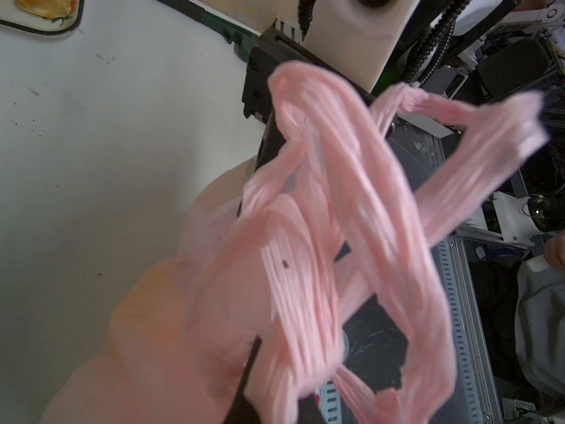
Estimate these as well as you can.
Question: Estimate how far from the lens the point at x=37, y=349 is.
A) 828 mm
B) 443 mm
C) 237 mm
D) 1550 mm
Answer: C

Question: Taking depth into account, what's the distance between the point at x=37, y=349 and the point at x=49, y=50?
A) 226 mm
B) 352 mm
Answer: B

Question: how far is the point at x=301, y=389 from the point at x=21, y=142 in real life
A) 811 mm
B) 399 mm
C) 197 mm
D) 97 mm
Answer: B

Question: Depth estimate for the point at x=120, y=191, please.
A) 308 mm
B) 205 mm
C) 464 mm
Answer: A

